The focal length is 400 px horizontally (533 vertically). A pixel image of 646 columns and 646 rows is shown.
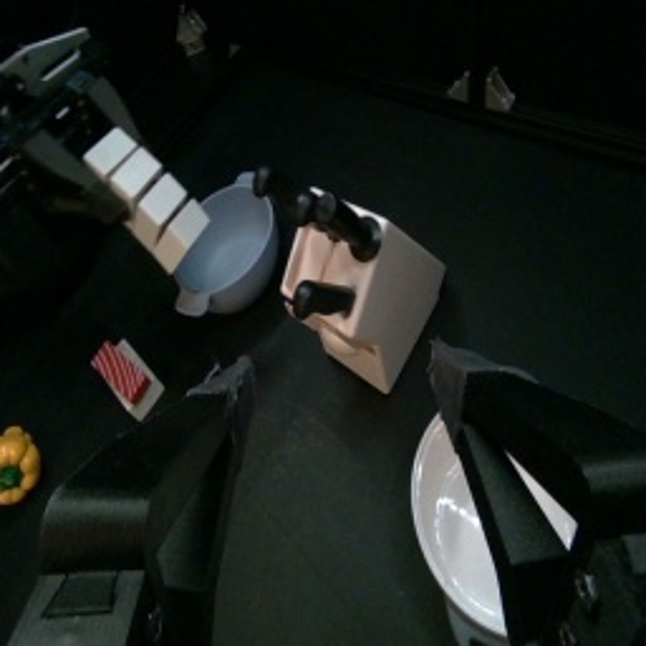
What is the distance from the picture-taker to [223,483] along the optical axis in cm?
11.6

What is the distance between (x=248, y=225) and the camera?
21.75 inches

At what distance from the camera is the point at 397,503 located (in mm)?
345

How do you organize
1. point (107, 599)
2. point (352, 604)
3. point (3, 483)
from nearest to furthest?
1. point (107, 599)
2. point (352, 604)
3. point (3, 483)

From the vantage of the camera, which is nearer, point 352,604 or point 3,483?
point 352,604

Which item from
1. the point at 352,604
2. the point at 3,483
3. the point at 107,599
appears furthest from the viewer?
the point at 3,483

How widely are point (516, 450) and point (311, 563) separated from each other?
28.8cm

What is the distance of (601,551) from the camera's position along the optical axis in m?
0.071

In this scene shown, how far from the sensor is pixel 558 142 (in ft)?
1.569

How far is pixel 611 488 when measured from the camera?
7.1 centimetres

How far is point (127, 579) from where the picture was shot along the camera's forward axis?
0.228 ft

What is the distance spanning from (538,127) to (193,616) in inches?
21.83

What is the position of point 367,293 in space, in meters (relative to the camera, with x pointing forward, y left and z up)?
(0.328, -0.035, 0.017)

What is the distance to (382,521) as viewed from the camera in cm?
34.2

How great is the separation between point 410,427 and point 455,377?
0.260m

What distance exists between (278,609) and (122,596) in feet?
0.996

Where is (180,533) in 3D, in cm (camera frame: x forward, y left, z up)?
(10.7, 3.9, -4.3)

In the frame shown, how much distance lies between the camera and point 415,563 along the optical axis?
12.64 inches

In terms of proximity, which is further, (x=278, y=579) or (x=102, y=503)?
(x=278, y=579)

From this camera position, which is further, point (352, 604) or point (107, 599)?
point (352, 604)

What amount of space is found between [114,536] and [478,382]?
9.2cm

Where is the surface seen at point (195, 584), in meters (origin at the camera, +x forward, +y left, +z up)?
(0.100, 0.033, -0.050)
